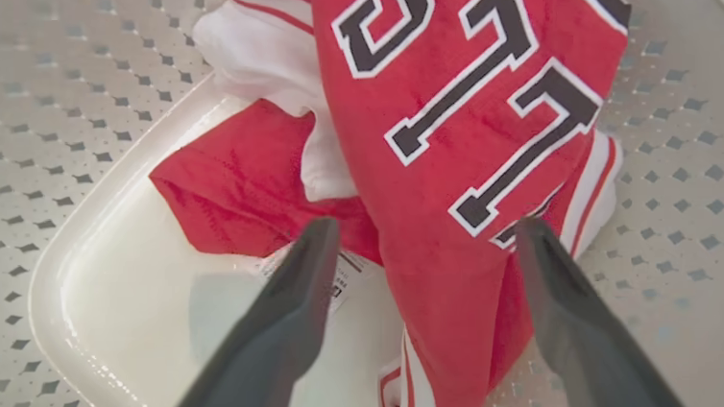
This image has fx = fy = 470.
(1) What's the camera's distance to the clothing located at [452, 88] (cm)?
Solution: 14.4 centimetres
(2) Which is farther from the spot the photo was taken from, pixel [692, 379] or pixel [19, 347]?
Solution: pixel [19, 347]
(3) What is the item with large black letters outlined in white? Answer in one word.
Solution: Clothing
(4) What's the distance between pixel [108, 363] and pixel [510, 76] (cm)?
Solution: 22.2 centimetres
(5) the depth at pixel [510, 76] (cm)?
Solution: 14.0 centimetres
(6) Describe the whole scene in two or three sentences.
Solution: A crumpled red garment with white parts and large black letters outlined in white lies in a pale container with perforated sides. A white tag with printing on it sticks out near the fabric. Two blurry dark gripper fingers reach in from the bottom of the view.
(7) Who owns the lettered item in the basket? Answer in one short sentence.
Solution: The photo can't tell us who owns it.
